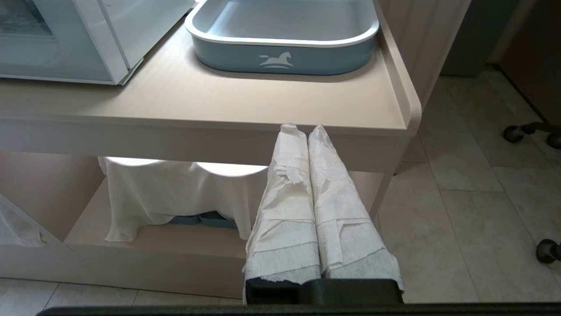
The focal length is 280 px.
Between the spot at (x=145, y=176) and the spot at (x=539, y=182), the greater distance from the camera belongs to the spot at (x=539, y=182).
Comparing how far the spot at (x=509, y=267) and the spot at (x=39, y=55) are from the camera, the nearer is the spot at (x=39, y=55).
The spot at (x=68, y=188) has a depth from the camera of 82.2 centimetres.
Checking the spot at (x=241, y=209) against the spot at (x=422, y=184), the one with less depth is the spot at (x=241, y=209).
